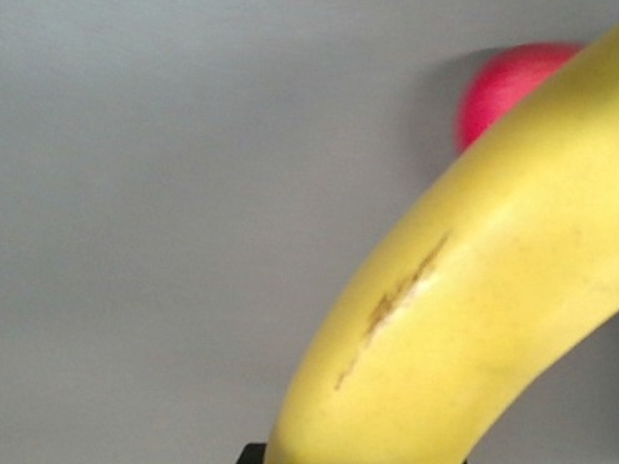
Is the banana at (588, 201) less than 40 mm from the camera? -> no
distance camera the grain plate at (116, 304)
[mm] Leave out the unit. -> grain plate not found
